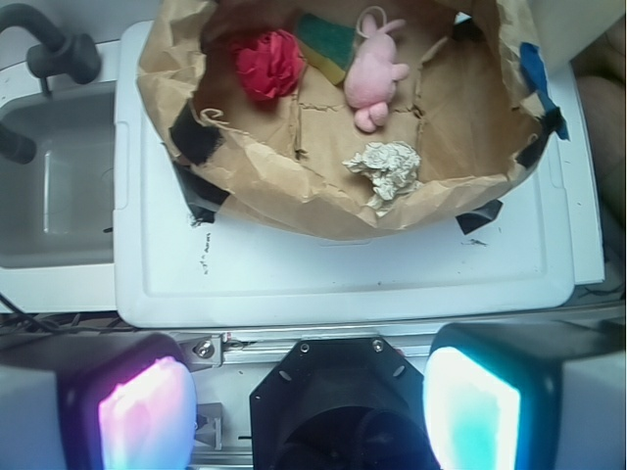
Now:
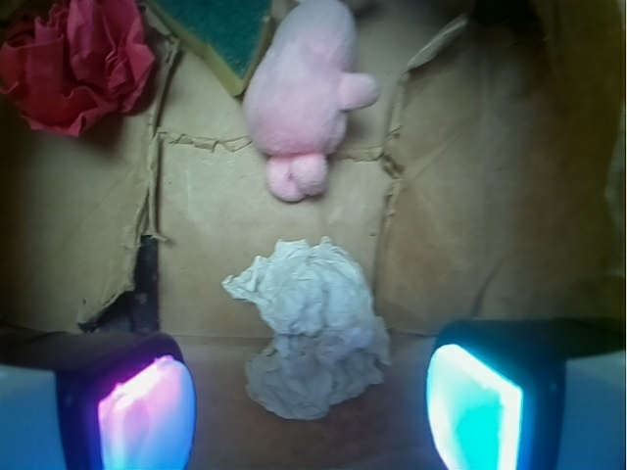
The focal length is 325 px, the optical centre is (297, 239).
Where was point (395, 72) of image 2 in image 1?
[415, 68]
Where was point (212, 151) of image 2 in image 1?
[325, 111]
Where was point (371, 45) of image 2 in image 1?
[402, 56]
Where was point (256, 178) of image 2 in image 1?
[349, 123]
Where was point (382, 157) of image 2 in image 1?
[413, 108]
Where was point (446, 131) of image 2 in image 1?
[445, 95]
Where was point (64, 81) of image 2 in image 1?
[268, 72]
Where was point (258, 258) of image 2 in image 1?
[357, 153]
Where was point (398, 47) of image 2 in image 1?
[415, 56]
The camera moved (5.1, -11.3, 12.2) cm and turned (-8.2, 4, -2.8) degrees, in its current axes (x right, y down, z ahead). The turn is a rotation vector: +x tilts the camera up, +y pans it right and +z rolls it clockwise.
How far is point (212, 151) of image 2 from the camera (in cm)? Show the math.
Same point in image 1: (325, 111)
Lens distortion: small
Without the rotation = (325, 111) rotated by (8.2, -4, 2.8) degrees = (311, 55)
Disparity in x = 311 - 212 = 99 px
Pixels from centre = 311 - 297 = 14 px
Depth = (focal length * move right - pixels from centre * move ahead) / disparity = (325 * 5.1 - 14 * 12.2) / 99 = (1657.5 - 170.8) / 99 = 1486.7 / 99 = 15.0 cm
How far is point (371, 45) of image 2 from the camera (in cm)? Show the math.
Same point in image 1: (402, 56)
Lens distortion: too large to triangulate
Depth by eye ≈ 14.5 cm
